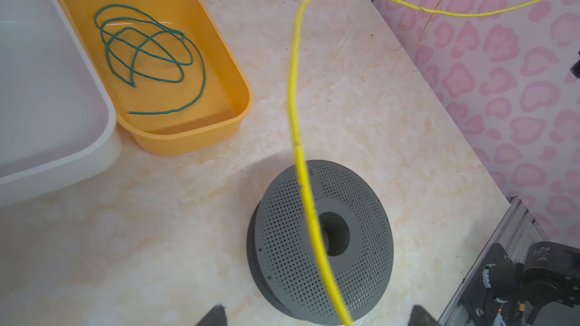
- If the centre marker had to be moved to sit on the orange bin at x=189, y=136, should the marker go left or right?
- Left
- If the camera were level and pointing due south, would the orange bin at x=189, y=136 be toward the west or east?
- East
